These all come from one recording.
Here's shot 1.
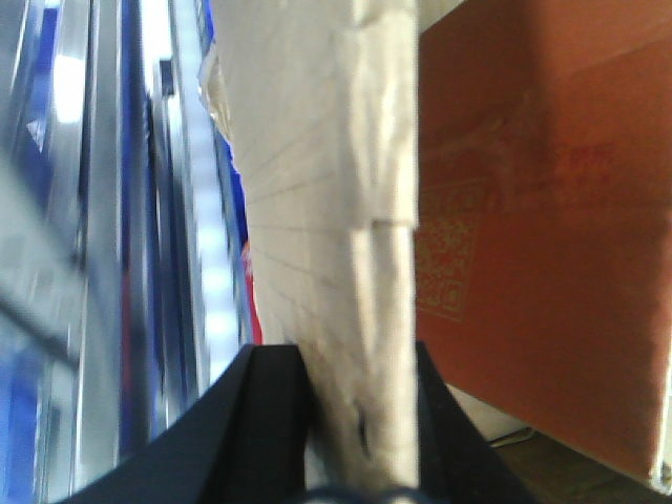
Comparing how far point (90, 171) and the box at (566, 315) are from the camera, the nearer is the box at (566, 315).
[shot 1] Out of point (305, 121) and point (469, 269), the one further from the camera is point (469, 269).
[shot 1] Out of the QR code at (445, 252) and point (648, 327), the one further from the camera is the QR code at (445, 252).
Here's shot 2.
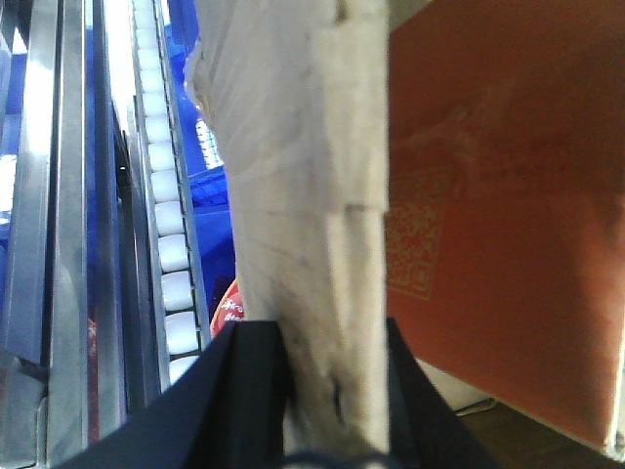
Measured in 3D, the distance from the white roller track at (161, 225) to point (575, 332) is 32.7 cm.
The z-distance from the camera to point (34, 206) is 36.8 cm.
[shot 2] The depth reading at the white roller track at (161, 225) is 40.6 cm.
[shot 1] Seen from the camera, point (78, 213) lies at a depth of 37.2 cm.
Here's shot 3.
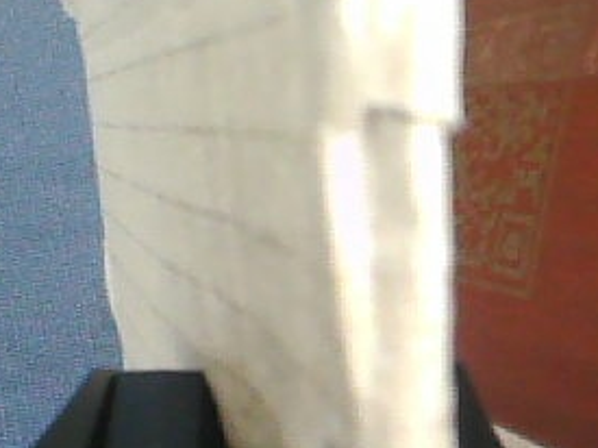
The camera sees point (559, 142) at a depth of 19.1 cm.
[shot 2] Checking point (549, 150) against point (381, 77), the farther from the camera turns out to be point (549, 150).
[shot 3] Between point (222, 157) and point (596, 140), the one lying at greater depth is point (596, 140).
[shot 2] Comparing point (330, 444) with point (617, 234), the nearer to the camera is point (330, 444).
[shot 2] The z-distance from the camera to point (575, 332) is 15.2 cm.
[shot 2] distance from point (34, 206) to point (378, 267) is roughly 36.4 cm
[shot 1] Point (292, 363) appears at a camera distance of 9.6 cm.
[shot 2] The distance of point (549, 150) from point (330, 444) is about 13.3 cm.
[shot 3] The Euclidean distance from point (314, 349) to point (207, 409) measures 2.7 cm.
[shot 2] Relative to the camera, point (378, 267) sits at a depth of 7.3 cm.
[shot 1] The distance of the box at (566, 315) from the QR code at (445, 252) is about 8.9 cm.
